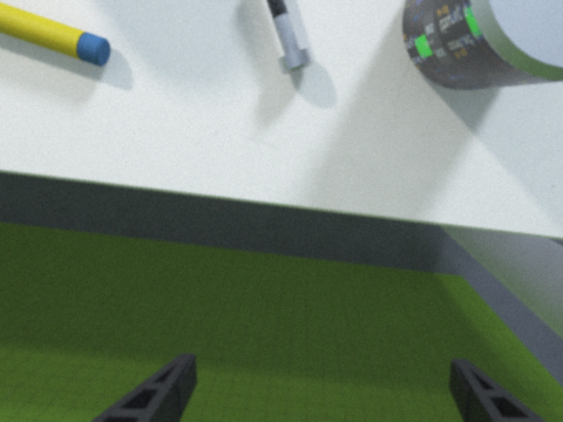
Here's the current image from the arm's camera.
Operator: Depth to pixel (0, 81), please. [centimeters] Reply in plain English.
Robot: It's about 26.2 cm away.
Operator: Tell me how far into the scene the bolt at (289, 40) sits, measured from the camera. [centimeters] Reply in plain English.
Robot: Roughly 23.2 cm from the viewpoint.
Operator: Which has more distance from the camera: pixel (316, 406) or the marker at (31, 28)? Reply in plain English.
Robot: Pixel (316, 406) is farther.
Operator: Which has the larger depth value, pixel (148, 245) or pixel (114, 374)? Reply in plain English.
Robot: My answer is pixel (148, 245).
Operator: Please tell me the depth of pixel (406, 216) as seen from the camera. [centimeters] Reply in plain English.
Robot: I'd estimate 26.6 cm.
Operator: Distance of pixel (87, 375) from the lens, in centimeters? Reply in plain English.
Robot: Estimated at 56.7 cm.
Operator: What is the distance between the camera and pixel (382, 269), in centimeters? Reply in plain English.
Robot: Roughly 104.9 cm from the viewpoint.
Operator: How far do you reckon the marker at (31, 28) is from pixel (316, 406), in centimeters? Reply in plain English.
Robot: Roughly 49.4 cm in a straight line.
